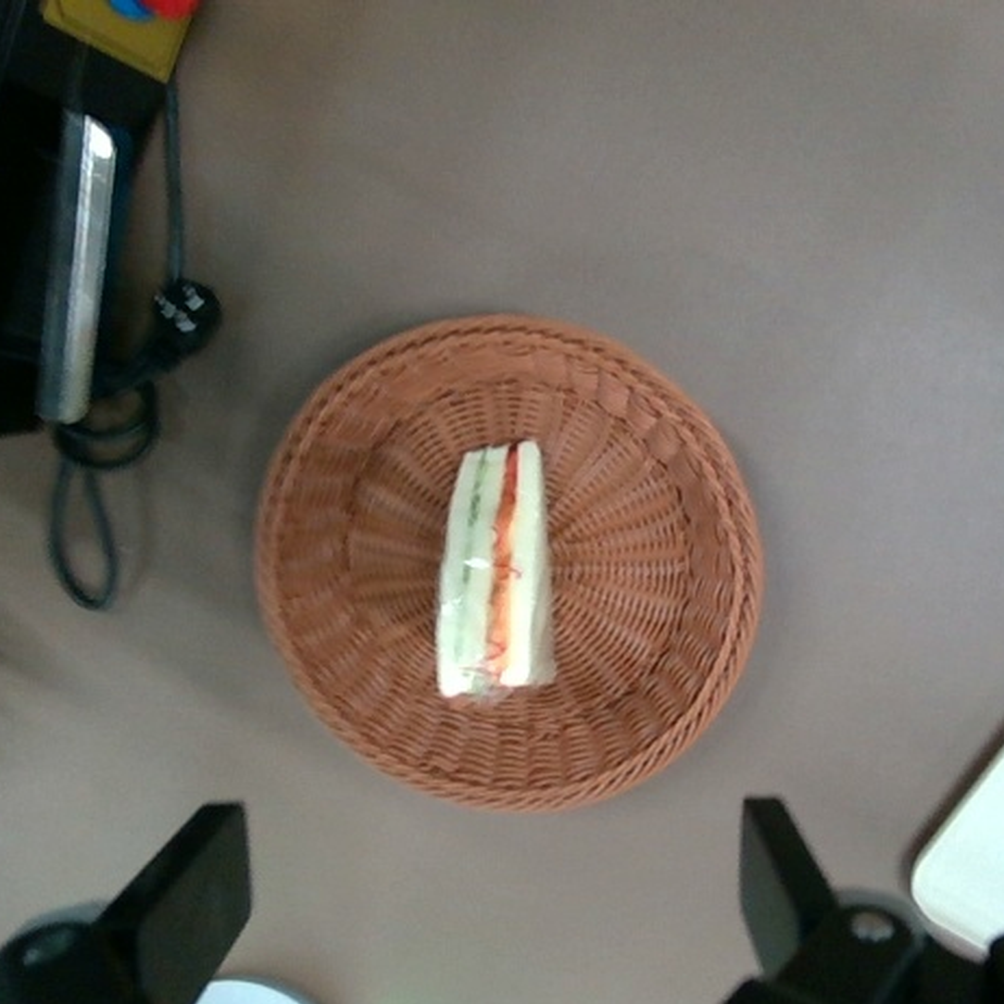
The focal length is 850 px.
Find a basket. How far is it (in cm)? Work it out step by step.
Position in the image: (642, 698)
Endpoints: (257, 562), (761, 562)
Size in pixels = 761 − 257 = 504 px
Real size ≈ 29.1 cm
Depth = focal length × real size / size in pixels = 850 × 29.1 / 504 = 49.1 cm
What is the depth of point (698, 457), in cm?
45.6
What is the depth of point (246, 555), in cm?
55.1
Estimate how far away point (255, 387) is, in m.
0.53
